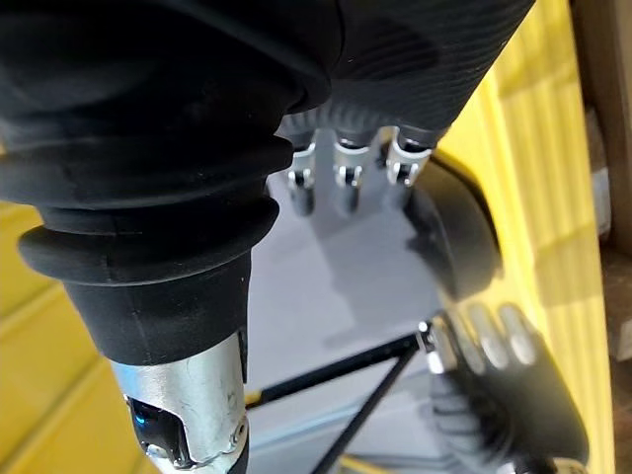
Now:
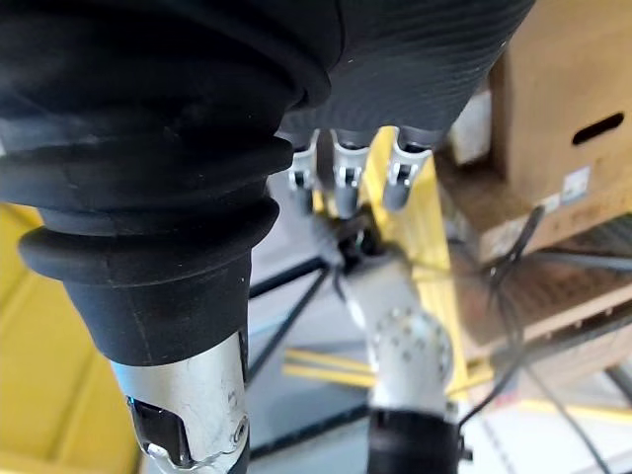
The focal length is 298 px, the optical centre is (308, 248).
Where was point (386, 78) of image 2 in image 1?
on the gripper
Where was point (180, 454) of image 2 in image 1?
on the gripper
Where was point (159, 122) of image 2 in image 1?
on the gripper
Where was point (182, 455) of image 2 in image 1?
on the gripper
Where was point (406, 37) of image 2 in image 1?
on the gripper
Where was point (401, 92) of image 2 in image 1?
on the gripper
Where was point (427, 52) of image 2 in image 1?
on the gripper
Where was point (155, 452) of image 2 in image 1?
on the gripper
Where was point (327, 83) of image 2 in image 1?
on the gripper
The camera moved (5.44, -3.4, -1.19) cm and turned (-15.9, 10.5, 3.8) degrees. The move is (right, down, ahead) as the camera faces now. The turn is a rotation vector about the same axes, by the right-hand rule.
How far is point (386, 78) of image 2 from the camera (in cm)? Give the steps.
Same point in image 1: it moves with the camera, so can't triangulate
Estimated depth: about 8.1 cm
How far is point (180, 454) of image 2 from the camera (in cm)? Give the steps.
Same point in image 1: it moves with the camera, so can't triangulate
Estimated depth: about 9.3 cm
